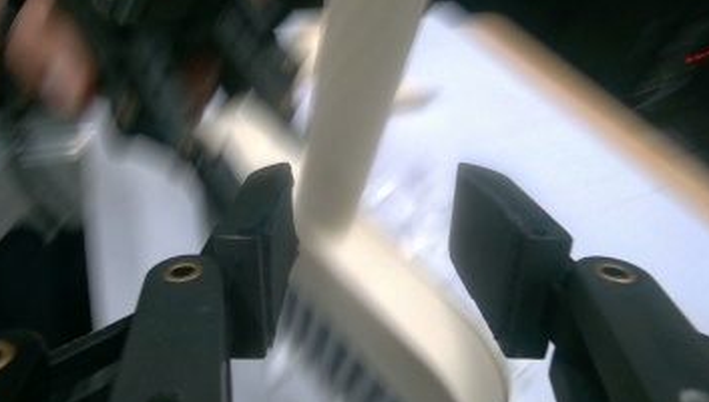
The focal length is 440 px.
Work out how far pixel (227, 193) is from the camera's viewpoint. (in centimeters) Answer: 14.8cm
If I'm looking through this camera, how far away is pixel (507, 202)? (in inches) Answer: 3.3in
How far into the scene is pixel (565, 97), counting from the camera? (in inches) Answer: 22.7in
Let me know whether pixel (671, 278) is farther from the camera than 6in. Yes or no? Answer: yes
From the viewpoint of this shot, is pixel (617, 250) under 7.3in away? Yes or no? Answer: no
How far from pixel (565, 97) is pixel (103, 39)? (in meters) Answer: 0.568m
